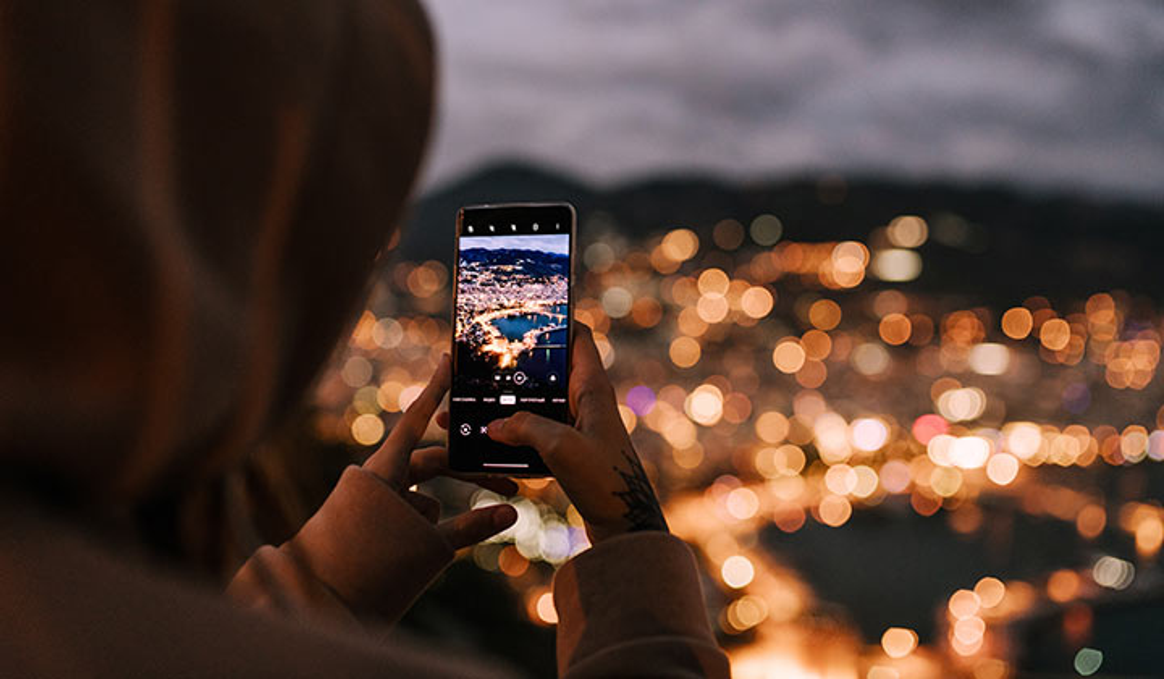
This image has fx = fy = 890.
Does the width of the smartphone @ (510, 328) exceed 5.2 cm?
yes
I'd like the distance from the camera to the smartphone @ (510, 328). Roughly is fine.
53 cm.
